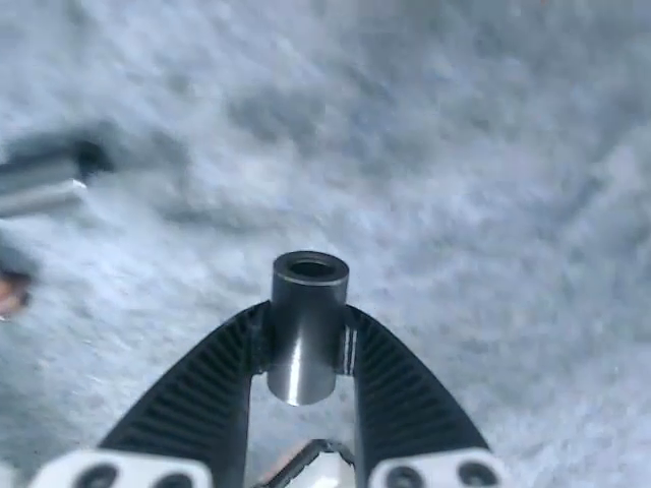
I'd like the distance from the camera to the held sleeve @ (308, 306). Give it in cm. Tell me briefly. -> 10.7 cm or so.
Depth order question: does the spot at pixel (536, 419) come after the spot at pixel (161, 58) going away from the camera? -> yep
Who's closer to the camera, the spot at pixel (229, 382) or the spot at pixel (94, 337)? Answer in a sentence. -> It's the spot at pixel (229, 382).
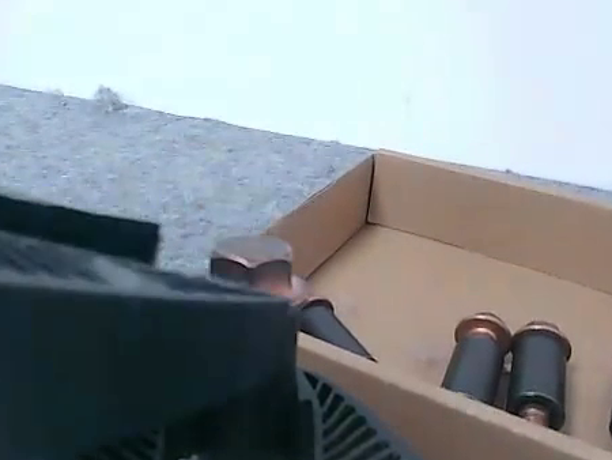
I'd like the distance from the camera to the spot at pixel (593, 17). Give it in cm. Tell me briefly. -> 36.7 cm or so.
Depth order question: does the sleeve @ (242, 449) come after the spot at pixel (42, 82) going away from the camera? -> nope
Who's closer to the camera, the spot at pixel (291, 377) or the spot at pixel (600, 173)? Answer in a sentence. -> It's the spot at pixel (291, 377).
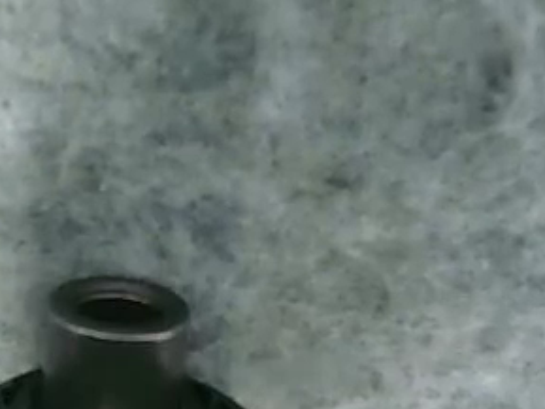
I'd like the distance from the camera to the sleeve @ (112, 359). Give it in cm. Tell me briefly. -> 10.2 cm or so.
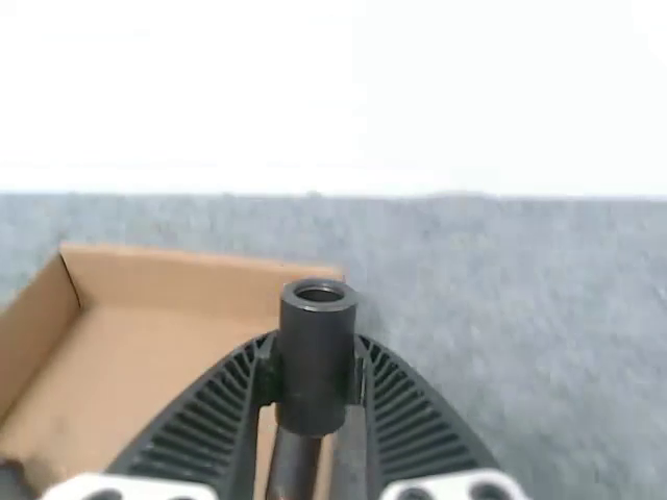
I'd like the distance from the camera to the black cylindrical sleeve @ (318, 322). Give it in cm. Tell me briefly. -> 10.5 cm or so.
